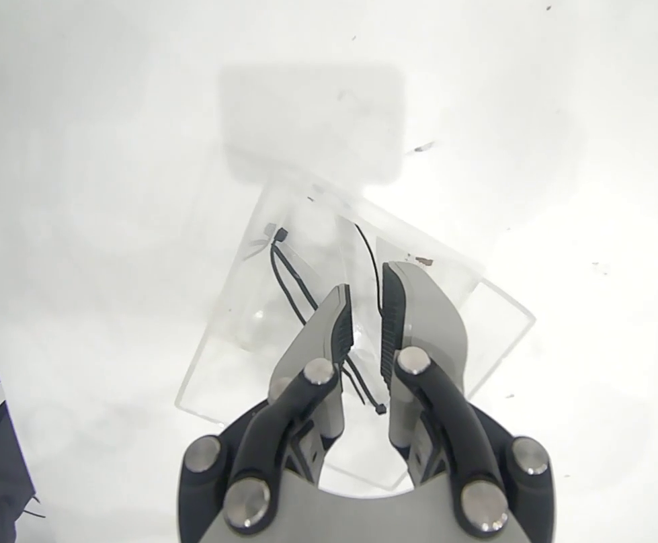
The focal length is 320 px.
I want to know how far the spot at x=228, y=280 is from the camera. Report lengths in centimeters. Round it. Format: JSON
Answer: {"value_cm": 15}
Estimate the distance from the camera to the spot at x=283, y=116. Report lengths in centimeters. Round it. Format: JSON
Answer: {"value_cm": 12}
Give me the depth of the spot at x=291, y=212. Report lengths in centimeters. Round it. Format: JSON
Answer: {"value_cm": 13}
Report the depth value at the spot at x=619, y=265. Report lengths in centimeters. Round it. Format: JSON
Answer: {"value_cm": 13}
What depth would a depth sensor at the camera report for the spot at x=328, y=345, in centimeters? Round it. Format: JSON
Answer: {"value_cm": 10}
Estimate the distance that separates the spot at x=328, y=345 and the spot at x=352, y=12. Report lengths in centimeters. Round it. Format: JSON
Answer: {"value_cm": 11}
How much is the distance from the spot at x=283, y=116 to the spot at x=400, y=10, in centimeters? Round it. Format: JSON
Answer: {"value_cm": 5}
